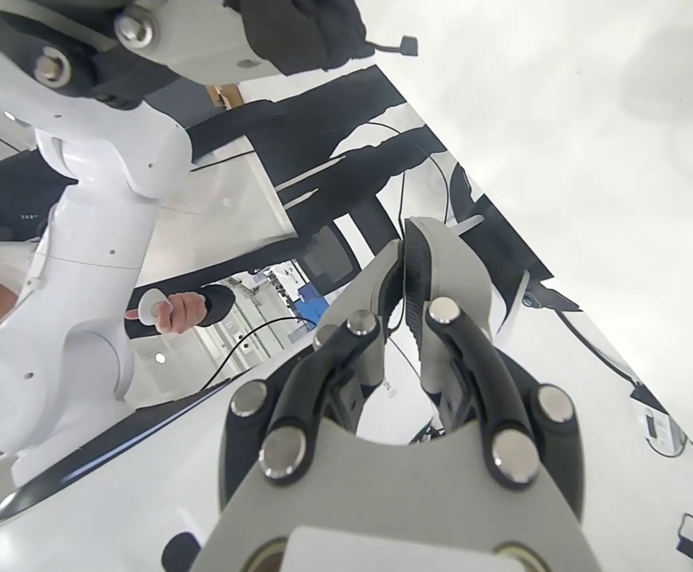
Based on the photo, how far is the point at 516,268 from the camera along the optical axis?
73.3 cm

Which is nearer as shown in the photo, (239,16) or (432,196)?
(239,16)

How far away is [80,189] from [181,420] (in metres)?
0.30

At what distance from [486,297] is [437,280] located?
0.63 inches

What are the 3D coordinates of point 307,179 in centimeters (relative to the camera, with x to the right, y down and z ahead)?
(-10.3, -30.6, 85.5)

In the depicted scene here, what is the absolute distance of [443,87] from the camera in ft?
1.10

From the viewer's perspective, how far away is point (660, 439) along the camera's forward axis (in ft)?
4.01

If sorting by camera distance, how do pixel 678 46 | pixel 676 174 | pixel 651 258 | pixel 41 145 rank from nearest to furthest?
pixel 678 46 < pixel 676 174 < pixel 651 258 < pixel 41 145

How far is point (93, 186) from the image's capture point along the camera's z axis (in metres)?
0.42

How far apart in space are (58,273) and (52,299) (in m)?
0.03

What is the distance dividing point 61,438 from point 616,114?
621 mm

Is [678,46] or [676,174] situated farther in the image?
[676,174]

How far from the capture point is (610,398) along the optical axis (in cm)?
138.1

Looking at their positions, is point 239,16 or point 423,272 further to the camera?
point 423,272

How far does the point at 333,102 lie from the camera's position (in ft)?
2.54

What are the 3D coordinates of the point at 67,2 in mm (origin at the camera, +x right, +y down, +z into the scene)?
(-61, -63, 70)

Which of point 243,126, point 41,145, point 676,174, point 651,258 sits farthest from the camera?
point 243,126

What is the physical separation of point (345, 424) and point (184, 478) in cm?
34.0

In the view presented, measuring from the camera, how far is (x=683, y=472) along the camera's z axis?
126.1cm

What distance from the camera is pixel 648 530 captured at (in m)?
1.80

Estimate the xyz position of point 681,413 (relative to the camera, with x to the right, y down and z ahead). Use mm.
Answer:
(391, 150, 317)

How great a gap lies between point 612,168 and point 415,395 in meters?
0.36

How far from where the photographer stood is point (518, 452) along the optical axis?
0.190 feet
